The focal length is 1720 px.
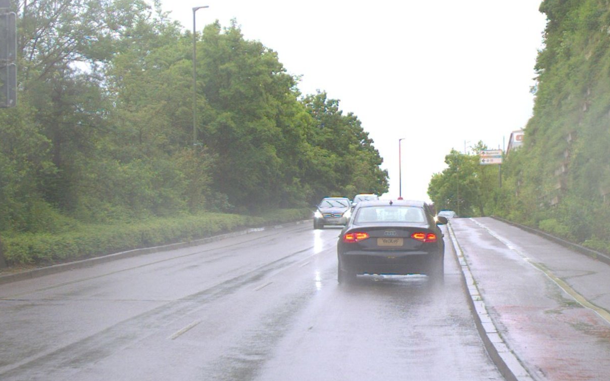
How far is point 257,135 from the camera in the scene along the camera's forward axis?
231ft

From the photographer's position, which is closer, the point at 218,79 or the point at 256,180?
the point at 218,79

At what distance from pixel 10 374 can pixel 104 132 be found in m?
29.0

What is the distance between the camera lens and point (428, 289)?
27.3 metres

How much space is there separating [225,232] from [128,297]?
3065 centimetres

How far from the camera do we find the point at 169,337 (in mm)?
17646

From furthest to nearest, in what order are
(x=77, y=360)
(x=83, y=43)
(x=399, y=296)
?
(x=83, y=43) → (x=399, y=296) → (x=77, y=360)

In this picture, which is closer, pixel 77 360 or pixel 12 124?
pixel 77 360

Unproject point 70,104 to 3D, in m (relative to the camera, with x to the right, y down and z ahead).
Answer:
(-5.82, -2.11, 42.85)

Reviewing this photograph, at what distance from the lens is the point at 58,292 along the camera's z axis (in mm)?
25529

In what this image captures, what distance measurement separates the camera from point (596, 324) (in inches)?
713

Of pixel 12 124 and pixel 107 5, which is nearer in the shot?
pixel 12 124

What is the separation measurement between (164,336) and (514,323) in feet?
12.1

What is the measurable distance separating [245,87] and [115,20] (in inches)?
1221

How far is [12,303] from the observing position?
2274 cm

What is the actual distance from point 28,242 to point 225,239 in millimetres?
21280

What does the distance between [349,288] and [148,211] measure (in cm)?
2172

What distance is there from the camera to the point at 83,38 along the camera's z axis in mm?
41295

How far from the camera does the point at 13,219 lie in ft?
109

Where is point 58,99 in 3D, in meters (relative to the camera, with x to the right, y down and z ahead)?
(-5.54, -2.04, 38.81)

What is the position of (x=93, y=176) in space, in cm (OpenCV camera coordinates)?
(-520, -33, 4245)

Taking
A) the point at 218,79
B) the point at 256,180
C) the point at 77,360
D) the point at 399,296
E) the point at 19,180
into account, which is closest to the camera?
the point at 77,360

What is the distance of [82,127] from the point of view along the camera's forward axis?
40.1 m
